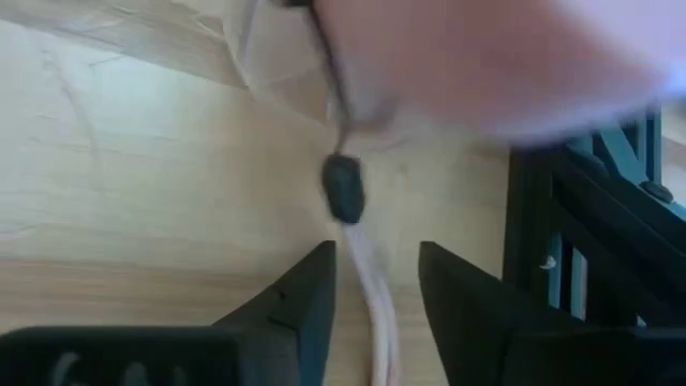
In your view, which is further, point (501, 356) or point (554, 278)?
point (554, 278)

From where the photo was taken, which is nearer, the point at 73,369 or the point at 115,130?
the point at 73,369

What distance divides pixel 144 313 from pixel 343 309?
2.24 inches

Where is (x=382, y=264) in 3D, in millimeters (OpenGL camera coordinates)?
(13, -24, -121)

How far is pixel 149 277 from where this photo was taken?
89 mm

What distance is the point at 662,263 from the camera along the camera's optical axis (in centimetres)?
10.6

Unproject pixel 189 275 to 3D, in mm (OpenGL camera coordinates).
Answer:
(-42, -21, -93)

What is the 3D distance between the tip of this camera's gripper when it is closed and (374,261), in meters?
0.011

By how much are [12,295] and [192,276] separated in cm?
3.7

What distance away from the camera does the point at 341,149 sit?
11.5 cm

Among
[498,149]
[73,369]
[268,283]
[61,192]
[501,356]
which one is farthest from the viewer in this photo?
[498,149]

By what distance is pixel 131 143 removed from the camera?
0.289 feet

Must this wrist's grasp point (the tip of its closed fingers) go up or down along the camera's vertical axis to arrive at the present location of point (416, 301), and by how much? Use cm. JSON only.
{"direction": "down", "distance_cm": 2.1}

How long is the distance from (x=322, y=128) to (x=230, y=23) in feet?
0.131

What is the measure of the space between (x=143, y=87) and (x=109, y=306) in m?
0.056

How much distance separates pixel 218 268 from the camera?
97 mm

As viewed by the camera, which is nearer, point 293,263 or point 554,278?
point 293,263

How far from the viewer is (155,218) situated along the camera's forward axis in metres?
0.090

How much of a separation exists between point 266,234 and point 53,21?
72mm

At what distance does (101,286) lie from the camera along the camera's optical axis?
0.275ft

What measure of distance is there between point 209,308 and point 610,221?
133 millimetres

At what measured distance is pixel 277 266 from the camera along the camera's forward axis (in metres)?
0.103

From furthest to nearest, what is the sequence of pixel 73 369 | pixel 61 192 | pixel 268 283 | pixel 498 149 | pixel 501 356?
pixel 498 149 → pixel 268 283 → pixel 61 192 → pixel 501 356 → pixel 73 369

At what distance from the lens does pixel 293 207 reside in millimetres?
105

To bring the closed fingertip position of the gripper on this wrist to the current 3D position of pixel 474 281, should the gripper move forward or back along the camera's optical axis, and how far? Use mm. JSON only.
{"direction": "back", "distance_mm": 33}

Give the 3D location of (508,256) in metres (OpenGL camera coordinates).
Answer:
(0.070, -0.026, -0.148)

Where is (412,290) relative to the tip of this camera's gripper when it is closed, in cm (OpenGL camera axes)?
(1.4, -1.6, -1.9)
